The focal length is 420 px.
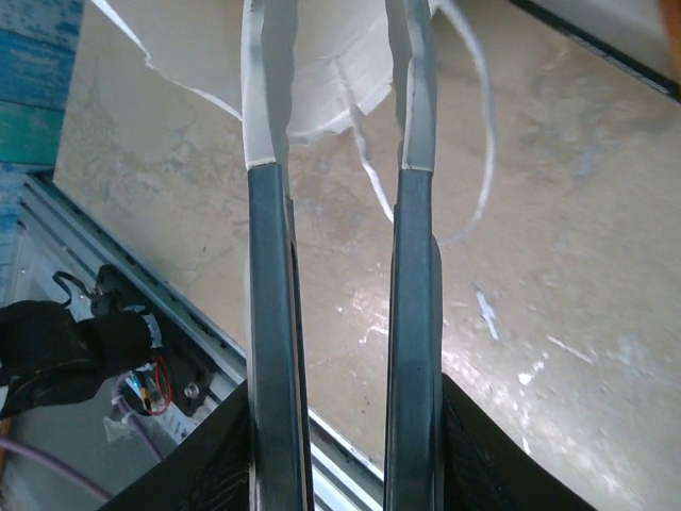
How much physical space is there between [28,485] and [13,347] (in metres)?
0.508

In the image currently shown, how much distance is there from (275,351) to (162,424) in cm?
45.5

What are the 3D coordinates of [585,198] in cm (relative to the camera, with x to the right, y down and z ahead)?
(13.9, -3.1, 23.4)

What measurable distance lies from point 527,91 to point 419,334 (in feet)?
0.730

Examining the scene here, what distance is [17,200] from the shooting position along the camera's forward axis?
22.83 inches

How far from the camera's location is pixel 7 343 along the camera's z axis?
31.4 cm

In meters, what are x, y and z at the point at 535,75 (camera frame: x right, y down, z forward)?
(0.114, -0.104, 0.242)

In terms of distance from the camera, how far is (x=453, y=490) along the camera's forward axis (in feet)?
0.250

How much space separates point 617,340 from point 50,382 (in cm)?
40.2

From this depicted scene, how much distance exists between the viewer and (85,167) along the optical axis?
1.619ft

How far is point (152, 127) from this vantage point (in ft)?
1.387

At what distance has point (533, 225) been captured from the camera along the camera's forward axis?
0.250 metres

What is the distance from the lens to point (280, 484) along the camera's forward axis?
0.239 ft

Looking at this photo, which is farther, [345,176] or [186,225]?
[186,225]

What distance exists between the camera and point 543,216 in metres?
0.247

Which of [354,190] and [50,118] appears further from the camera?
[50,118]
